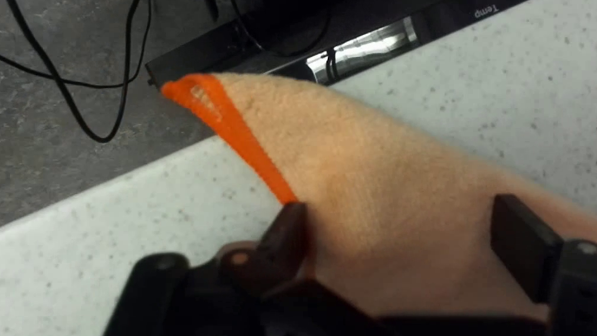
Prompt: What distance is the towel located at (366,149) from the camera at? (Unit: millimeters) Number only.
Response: 149

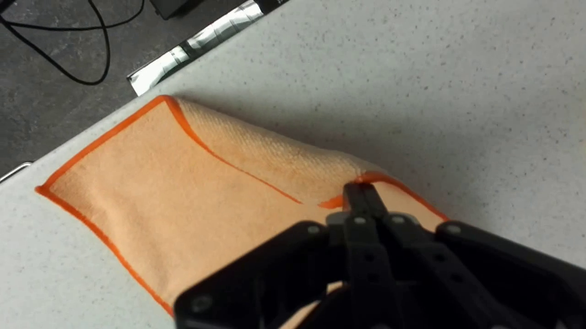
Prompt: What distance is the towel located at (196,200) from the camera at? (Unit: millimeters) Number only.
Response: 282

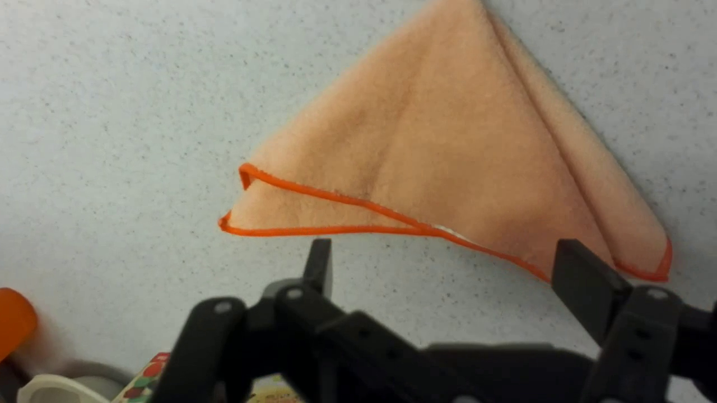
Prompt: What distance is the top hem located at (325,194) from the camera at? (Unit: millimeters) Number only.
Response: 241

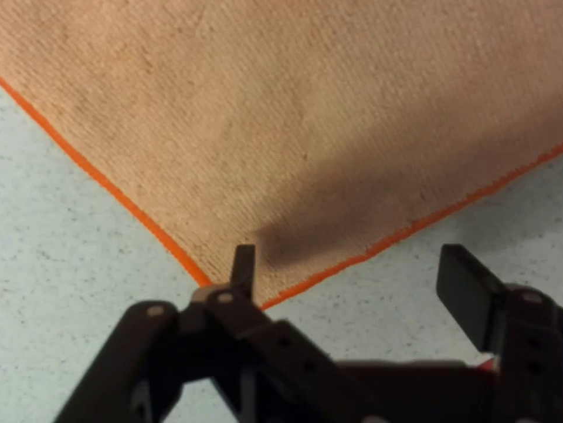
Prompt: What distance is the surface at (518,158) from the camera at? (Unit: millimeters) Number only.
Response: 163

